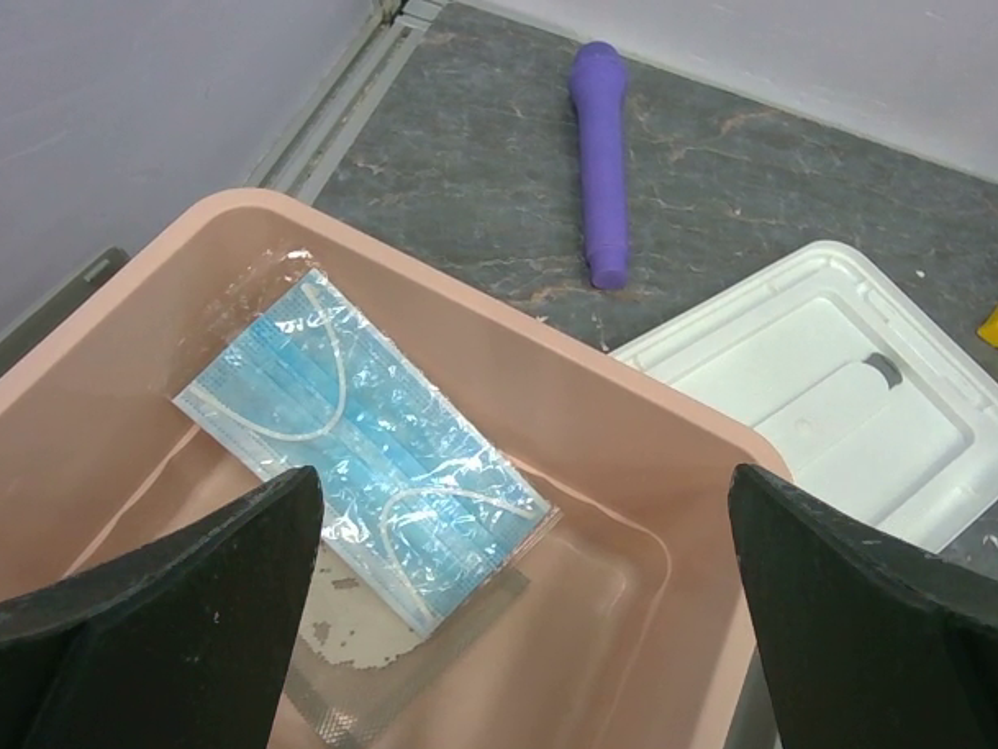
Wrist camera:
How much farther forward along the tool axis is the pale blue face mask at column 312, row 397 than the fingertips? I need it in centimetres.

I'd say 13.9 cm.

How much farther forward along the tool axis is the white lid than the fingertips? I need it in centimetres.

I'd say 26.7 cm.

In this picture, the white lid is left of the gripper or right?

I'd say right.

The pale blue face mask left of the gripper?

yes

